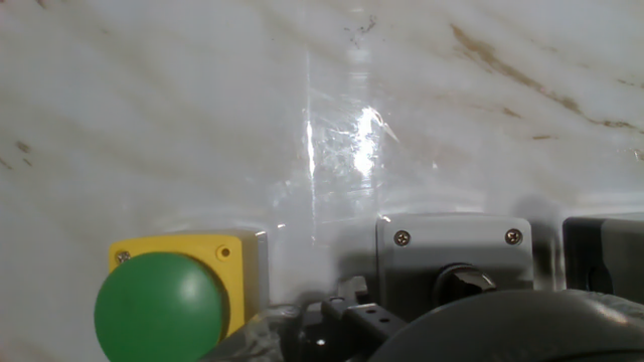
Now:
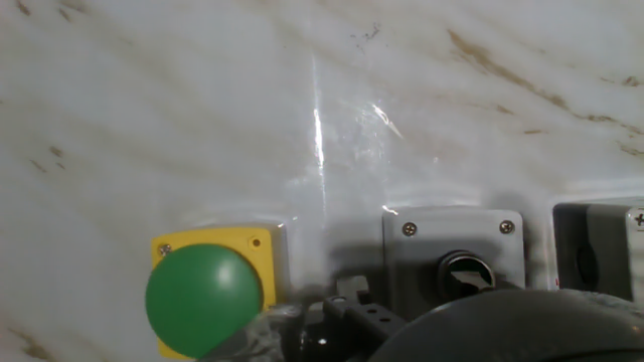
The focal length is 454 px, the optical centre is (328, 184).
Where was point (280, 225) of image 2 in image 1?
[259, 233]
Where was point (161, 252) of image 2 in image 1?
[119, 260]
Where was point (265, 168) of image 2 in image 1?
[247, 170]
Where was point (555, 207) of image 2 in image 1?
[566, 221]
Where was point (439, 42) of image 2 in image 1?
[440, 38]
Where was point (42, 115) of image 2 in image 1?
[11, 107]
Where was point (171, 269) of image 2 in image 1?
[128, 278]
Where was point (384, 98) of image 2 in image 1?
[380, 97]
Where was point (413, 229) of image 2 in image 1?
[406, 238]
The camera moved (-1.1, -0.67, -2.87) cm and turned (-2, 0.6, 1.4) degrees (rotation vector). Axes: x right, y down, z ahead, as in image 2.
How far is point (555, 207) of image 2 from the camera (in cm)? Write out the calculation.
In image 1: (566, 221)
Lens distortion: small
With the camera's turn undone = (566, 221) rotated by (2, -0.6, -1.4) degrees = (560, 199)
Parallax in y = 199 − 207 = -8 px, too small to triangulate
Depth ≈ 31.5 cm
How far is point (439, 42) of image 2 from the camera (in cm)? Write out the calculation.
In image 1: (440, 38)
Lens distortion: small
With the camera's turn undone = (440, 38) rotated by (2, -0.6, -1.4) degrees = (432, 18)
Parallax in y = 18 − 42 = -24 px
Pixels from centre = 18 − 184 = -166 px
Depth = (focal length × move down − pixels from centre × move ahead) / parallax = (454 × (-0.67) − (-166) × (-2.87)) / (-24) = (-304.18 − 476.42) / (-24) = -780.6 / (-24) = 32.5 cm
